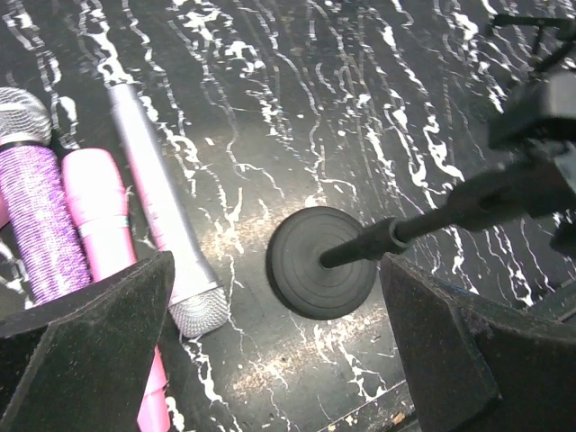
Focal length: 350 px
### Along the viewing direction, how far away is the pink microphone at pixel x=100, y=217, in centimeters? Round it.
28 cm.

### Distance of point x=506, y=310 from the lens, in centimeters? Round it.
9 cm.

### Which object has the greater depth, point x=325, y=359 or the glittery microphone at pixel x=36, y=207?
Point x=325, y=359.

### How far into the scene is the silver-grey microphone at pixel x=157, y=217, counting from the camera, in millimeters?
292 mm.

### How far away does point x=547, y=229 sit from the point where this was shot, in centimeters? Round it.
42 cm.

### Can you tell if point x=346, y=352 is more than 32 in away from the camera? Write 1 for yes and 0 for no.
0

